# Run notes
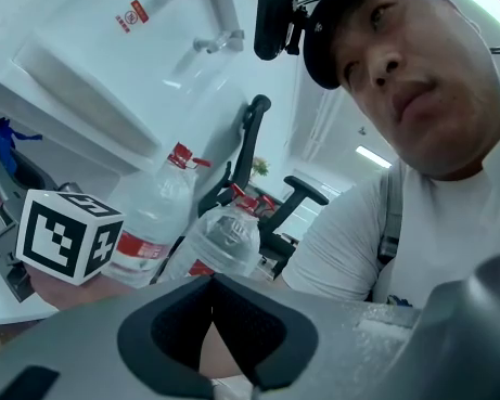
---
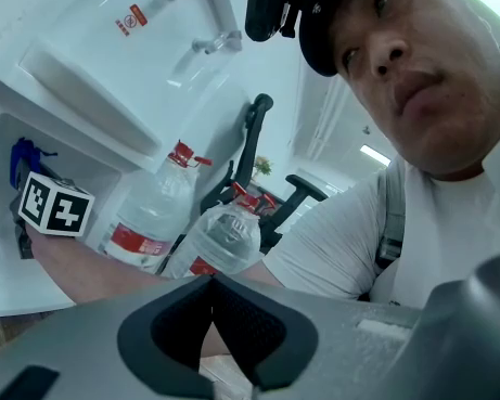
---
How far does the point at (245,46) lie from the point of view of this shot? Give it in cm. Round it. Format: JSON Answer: {"result_cm": 70}
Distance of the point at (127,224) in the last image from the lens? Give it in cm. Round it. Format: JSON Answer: {"result_cm": 32}
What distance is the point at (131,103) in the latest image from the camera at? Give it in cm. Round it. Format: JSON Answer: {"result_cm": 18}
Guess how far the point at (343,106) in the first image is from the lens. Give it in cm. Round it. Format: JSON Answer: {"result_cm": 301}
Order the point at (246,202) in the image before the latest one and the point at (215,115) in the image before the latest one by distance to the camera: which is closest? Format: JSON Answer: {"result": "point at (246,202) in the image before the latest one"}
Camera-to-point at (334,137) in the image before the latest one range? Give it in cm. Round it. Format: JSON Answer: {"result_cm": 388}
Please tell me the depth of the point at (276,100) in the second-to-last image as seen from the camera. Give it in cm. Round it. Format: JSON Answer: {"result_cm": 154}
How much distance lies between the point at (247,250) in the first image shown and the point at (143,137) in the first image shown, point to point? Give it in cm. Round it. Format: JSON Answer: {"result_cm": 47}
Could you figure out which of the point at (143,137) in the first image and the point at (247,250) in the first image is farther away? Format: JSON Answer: {"result": "point at (247,250) in the first image"}
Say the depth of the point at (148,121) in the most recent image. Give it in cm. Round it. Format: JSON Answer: {"result_cm": 22}
